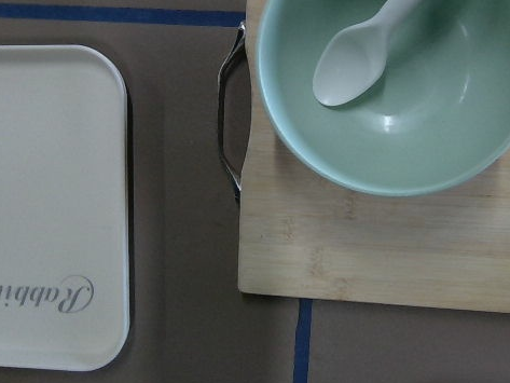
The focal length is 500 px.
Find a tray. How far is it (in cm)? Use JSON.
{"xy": [43, 210], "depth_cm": 35.2}
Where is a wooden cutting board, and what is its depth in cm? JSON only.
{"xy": [484, 244], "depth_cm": 31.0}
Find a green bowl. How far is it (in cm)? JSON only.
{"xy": [453, 98], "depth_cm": 27.7}
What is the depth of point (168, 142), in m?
0.341
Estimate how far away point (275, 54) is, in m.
0.262
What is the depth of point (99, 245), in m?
0.349
